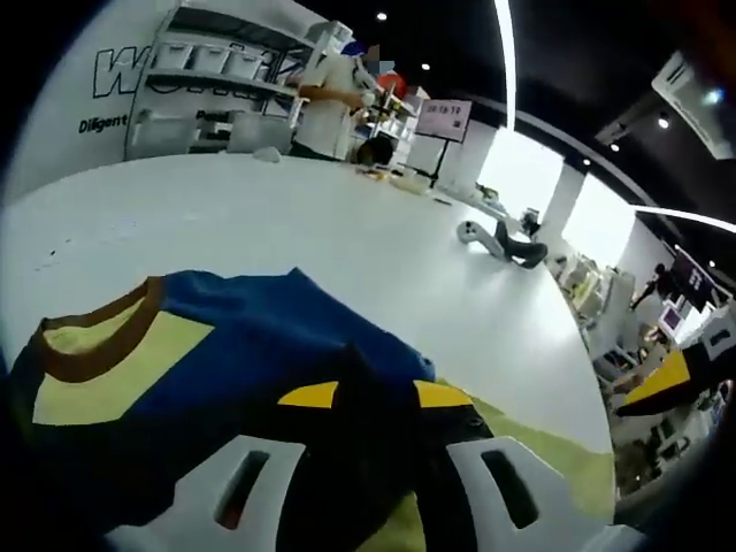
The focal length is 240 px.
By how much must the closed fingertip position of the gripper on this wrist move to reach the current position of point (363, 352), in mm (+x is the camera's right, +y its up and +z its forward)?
(-4, 2, 26)

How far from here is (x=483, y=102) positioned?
3809mm

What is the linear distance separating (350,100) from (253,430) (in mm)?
1379

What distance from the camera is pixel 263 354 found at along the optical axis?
129 millimetres

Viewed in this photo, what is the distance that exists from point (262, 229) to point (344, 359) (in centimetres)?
21.2

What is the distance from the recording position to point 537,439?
0.123 meters

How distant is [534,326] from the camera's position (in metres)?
0.292

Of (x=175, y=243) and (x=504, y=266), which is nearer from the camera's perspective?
(x=175, y=243)

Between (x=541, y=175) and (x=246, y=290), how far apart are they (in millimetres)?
5922

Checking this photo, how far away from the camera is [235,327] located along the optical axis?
0.138 m

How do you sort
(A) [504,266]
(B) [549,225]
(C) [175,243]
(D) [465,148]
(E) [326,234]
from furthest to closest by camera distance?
1. (D) [465,148]
2. (B) [549,225]
3. (A) [504,266]
4. (E) [326,234]
5. (C) [175,243]

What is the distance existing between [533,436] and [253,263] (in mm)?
284

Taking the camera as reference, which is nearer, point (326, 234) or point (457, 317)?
point (457, 317)

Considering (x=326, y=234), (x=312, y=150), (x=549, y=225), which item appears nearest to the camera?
(x=326, y=234)

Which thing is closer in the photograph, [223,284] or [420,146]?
[223,284]

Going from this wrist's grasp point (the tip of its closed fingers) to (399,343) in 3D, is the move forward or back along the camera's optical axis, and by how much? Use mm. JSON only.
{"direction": "forward", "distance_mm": 36}

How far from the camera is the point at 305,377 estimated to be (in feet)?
0.414

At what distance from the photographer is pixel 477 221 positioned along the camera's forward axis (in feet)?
3.273

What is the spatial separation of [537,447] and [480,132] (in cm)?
598.0

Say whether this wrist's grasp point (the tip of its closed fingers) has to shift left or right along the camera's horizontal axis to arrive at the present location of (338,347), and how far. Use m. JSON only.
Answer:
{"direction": "left", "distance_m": 0.020}

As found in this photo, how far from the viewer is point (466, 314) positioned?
26.0 centimetres

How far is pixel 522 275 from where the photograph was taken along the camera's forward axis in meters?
0.505

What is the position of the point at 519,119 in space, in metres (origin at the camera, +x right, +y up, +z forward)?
(3.052, 3.291, 3.673)

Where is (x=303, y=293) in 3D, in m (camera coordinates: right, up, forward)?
(-0.056, -0.014, 0.187)

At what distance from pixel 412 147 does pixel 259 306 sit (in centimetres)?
502.7

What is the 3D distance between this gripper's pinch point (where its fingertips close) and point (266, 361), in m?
0.060

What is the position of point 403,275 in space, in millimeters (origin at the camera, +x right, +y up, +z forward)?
(35, 0, 291)
